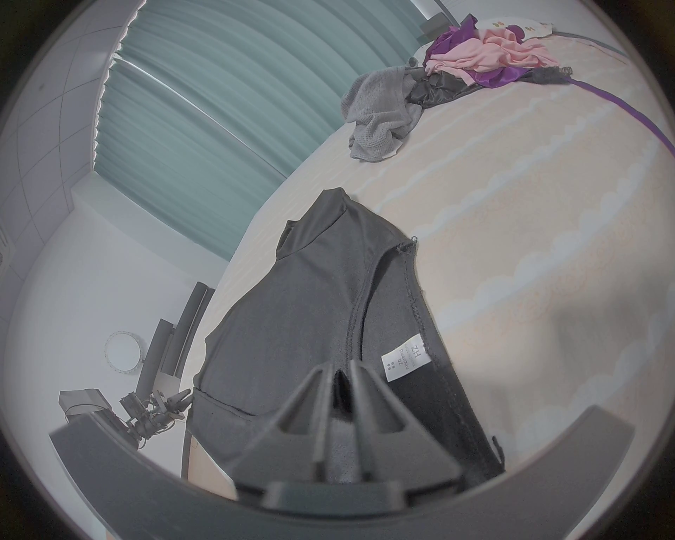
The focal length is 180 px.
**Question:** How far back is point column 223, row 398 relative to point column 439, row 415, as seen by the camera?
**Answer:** Point column 223, row 398 is 0.167 m farther back.

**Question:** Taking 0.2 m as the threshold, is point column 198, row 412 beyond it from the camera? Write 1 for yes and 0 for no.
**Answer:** 1

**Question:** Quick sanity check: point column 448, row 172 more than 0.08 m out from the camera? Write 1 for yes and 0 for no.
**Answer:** 1

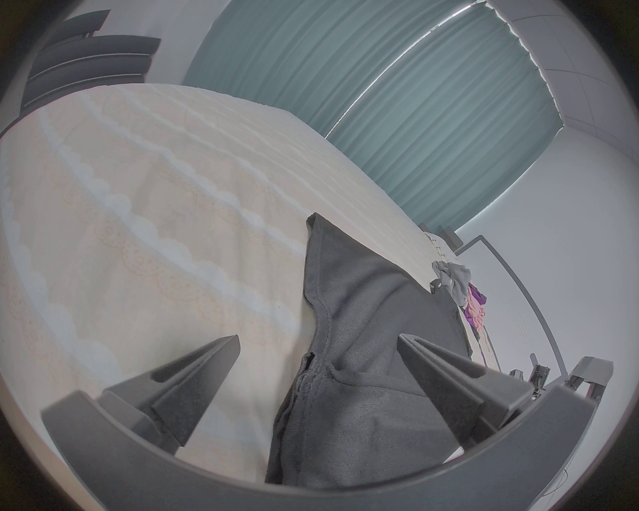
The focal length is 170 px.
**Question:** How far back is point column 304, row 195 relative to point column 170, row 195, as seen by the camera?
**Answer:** Point column 304, row 195 is 0.152 m farther back.

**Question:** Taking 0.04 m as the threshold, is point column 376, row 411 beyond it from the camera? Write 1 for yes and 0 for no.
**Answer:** 1

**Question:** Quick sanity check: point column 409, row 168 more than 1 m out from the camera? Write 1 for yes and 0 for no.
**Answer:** 1

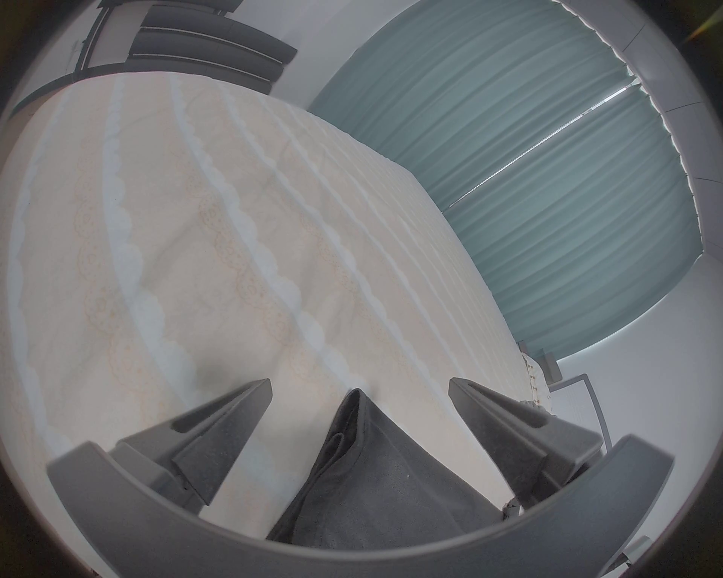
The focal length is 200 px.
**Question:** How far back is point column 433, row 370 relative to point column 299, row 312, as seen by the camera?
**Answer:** Point column 433, row 370 is 0.082 m farther back.

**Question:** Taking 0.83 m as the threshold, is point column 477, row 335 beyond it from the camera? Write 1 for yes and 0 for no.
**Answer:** 0

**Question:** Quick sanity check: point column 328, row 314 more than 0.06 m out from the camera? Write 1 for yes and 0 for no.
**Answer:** 1

